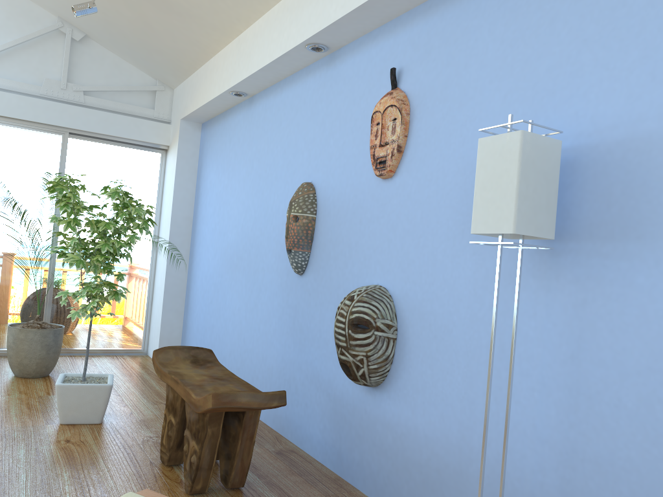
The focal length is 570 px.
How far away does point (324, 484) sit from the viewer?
2.65m

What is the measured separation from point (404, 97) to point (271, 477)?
1850 mm

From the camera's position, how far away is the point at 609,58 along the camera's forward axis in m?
1.71

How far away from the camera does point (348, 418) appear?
2.75m

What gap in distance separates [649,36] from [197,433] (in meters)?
2.13

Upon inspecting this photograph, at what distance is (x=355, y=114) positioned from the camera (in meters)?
2.95

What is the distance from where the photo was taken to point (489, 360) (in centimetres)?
173

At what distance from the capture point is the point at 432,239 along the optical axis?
2333mm

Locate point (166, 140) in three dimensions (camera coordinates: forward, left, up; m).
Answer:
(5.43, 1.57, 1.02)

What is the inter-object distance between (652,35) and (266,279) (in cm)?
262

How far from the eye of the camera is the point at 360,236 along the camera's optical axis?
2799mm

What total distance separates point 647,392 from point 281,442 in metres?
2.13

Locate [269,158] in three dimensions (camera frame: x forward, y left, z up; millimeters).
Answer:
(3867, 421, 604)

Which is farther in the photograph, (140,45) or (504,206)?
(140,45)

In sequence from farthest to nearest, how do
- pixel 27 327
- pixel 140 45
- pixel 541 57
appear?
pixel 140 45, pixel 27 327, pixel 541 57

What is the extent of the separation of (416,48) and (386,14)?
275 millimetres

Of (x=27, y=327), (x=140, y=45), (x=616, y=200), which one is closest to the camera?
(x=616, y=200)

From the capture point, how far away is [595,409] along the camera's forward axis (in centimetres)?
165

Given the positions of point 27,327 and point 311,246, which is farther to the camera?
point 27,327

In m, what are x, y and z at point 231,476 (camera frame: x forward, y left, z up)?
(2.45, 0.43, -0.97)

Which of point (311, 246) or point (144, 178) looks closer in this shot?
point (311, 246)

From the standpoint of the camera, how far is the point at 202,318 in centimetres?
477

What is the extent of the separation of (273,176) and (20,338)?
2.16 meters
